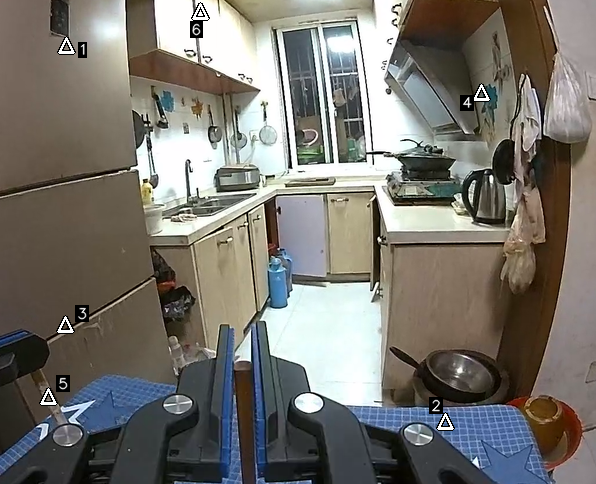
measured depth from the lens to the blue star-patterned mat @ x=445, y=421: 461 mm.
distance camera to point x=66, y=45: 653 mm.
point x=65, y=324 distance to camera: 707 mm.
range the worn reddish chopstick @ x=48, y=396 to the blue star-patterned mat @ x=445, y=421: 515 mm.
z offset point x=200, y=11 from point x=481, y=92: 297 mm.
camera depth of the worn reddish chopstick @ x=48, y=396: 138 mm.
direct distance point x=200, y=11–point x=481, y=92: 1670 mm.
